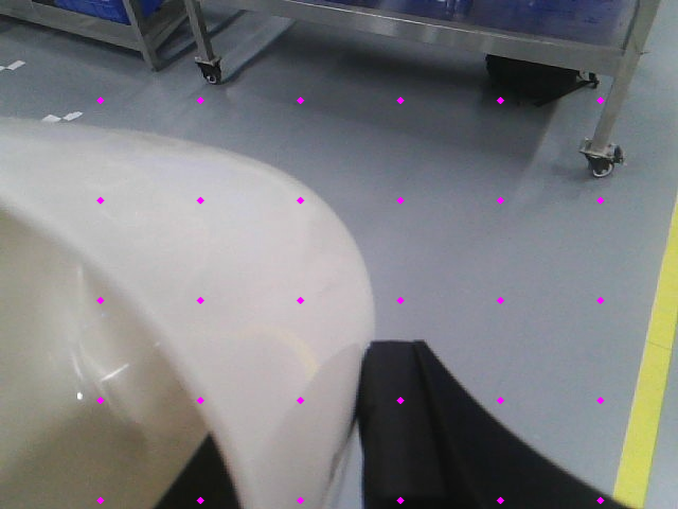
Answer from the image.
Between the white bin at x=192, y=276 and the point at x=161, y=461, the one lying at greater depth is the point at x=161, y=461.
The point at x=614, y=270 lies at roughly 130 centimetres from the camera.
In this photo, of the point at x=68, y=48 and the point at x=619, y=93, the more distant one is the point at x=68, y=48.
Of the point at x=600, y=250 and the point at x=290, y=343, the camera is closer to the point at x=290, y=343.
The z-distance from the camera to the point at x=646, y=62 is 189 centimetres.
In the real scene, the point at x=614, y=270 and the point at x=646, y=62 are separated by 101 centimetres, point to point.
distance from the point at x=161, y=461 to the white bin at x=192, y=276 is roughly 9 centimetres
